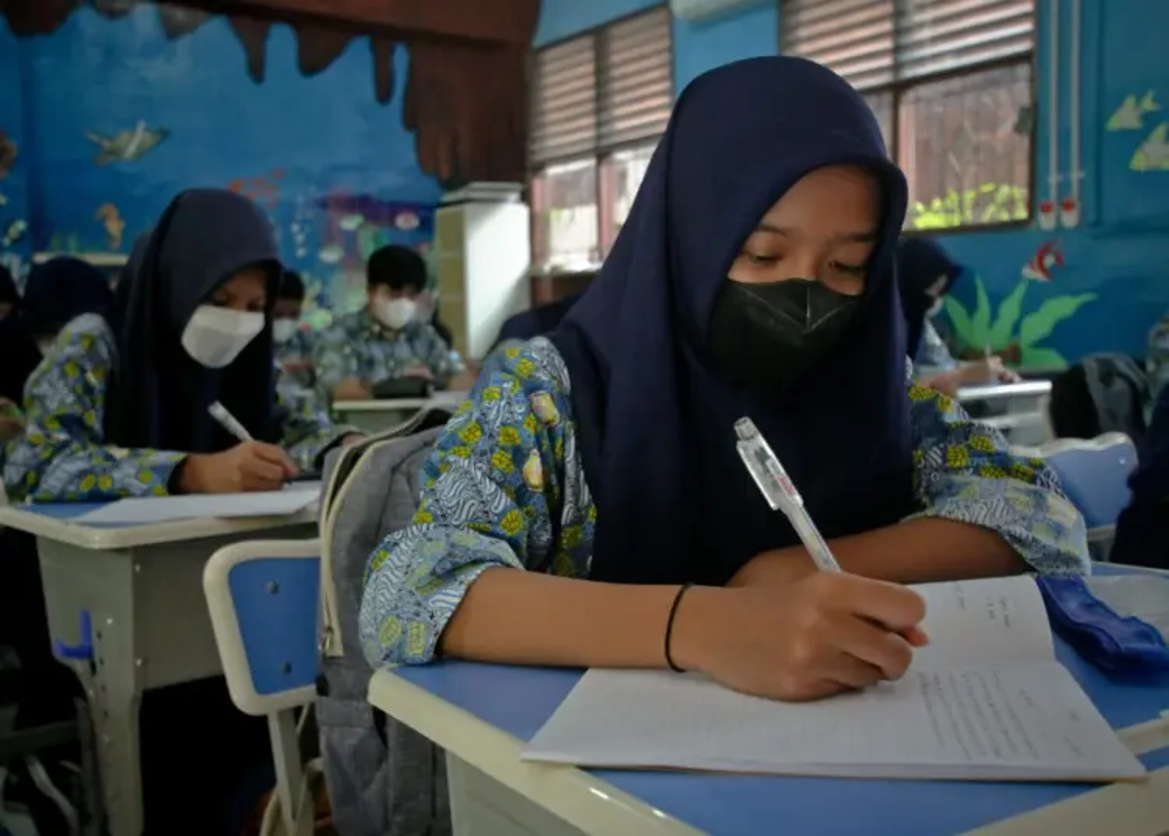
How long is the open notebook at (879, 727), as best you can tell?
27.8 centimeters.

Figure out whether the white face mask at (220, 334) or the open notebook at (879, 727) is nearer the camera.
The open notebook.

the black beaded bracelet at (671, 629) vs the black face mask at (775, 329), which is further away
The black face mask.

